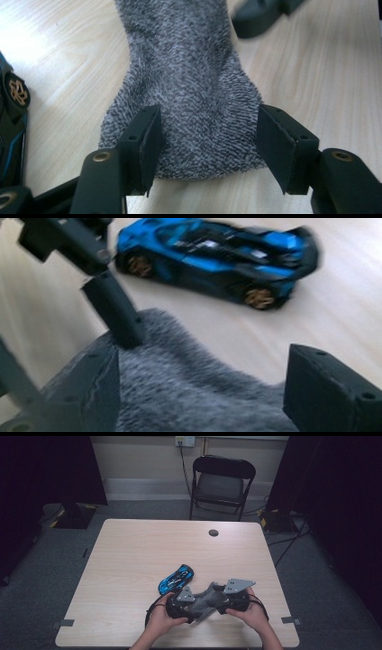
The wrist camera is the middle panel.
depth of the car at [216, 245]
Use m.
0.22 m
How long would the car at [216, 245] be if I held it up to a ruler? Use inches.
5 in
